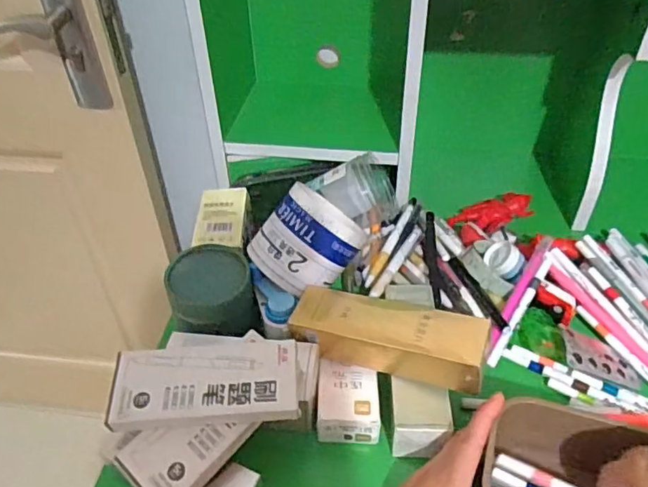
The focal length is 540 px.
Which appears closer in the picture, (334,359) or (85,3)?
(334,359)

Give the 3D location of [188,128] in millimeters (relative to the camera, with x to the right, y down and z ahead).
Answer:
(-225, -190, 893)

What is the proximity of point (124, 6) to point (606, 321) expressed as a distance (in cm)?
73.5

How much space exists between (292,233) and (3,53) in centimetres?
46.6

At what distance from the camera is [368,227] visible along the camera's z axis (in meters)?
0.67

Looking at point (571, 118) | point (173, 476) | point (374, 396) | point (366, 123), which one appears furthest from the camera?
point (366, 123)

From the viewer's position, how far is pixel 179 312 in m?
0.53

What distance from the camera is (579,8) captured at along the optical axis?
691mm

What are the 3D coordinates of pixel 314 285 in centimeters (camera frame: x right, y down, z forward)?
(-1.0, 4.1, 54.0)

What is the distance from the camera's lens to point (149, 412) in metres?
0.42

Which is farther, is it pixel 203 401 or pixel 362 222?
pixel 362 222

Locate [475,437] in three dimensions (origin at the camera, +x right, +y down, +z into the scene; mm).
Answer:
(114, 146, 416)

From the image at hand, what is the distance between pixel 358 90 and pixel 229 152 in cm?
29.6

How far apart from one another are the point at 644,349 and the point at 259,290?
0.38m

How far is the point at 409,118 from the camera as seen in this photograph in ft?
2.01

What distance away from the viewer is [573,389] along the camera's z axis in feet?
1.70

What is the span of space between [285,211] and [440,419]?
23.7 centimetres

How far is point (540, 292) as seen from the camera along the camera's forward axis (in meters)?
0.58

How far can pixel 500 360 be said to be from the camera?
1.818 ft

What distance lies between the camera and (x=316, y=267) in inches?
21.13

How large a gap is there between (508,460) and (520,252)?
0.778 feet

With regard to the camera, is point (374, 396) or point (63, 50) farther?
point (63, 50)

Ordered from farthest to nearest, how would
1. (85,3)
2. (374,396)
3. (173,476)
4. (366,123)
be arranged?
(366,123), (85,3), (374,396), (173,476)
